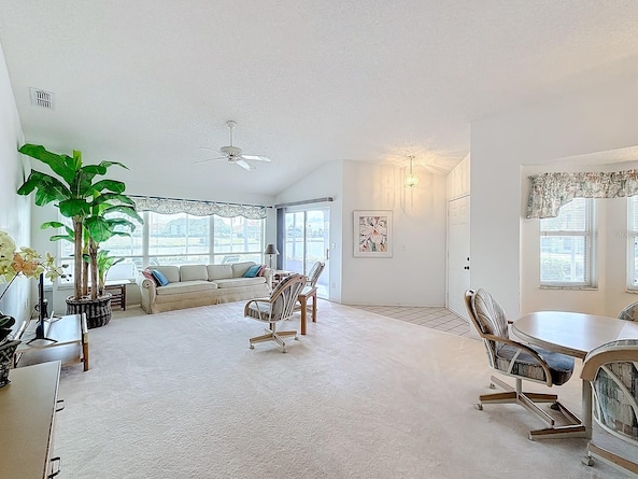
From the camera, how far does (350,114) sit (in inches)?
169

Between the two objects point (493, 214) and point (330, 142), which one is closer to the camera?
point (493, 214)

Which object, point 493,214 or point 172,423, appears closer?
point 172,423

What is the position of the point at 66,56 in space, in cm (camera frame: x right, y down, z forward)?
(-248, -179, 293)

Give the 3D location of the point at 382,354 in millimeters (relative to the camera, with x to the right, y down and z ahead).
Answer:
(737, 1342, 3672)

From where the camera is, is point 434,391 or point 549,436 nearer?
point 549,436

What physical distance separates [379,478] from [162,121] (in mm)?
4747

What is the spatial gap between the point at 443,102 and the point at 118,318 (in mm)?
5879

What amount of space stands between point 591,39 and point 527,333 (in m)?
2.47

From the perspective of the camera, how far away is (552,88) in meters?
3.35

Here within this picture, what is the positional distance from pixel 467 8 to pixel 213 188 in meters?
6.22

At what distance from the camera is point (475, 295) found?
8.60ft

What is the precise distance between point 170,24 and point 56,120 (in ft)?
9.13

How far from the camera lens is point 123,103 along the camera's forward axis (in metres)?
3.89

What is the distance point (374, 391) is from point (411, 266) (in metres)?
3.81

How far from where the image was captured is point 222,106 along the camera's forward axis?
159 inches

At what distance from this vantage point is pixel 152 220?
6.63m

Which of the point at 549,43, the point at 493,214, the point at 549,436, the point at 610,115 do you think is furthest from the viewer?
the point at 493,214

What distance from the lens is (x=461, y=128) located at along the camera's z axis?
4.38 meters

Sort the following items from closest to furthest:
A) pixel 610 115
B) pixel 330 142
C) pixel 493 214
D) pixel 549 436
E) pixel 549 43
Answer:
pixel 549 436 → pixel 549 43 → pixel 610 115 → pixel 493 214 → pixel 330 142

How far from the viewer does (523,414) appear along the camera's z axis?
253 cm

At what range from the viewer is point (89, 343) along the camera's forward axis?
387 cm

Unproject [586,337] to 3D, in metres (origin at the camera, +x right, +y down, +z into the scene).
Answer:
(1.82, 0.66, 2.17)
